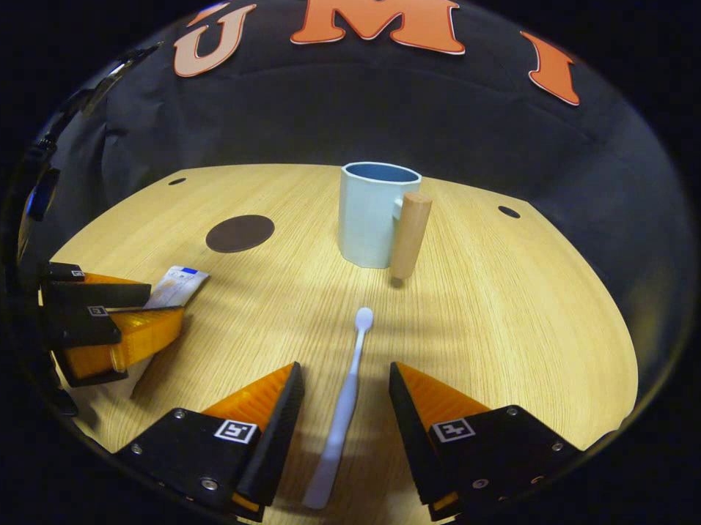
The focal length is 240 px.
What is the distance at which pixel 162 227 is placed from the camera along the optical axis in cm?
31.2

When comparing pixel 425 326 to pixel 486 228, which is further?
pixel 486 228

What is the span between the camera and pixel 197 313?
0.600 feet

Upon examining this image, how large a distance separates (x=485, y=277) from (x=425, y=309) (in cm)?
10.3

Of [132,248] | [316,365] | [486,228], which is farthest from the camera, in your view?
[486,228]

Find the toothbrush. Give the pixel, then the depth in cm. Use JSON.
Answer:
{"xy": [344, 405], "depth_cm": 12.5}

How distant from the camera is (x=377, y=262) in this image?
0.801 ft

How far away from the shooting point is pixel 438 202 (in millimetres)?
422

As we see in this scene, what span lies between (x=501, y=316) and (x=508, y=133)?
1.672 feet

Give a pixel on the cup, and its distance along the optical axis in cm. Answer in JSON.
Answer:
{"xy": [375, 215], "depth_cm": 20.7}

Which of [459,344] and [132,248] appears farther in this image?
[132,248]

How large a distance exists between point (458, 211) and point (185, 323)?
44.5 centimetres

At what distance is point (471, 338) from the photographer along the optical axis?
0.595ft

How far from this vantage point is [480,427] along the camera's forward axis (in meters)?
0.058

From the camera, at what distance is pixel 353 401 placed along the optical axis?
12.9 cm

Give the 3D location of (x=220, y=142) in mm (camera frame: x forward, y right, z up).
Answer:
(557, -372, 418)

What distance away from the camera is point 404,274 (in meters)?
0.208

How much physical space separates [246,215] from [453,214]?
339 millimetres

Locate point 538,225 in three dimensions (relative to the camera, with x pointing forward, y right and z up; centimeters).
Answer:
(41.0, 41.5, 10.5)
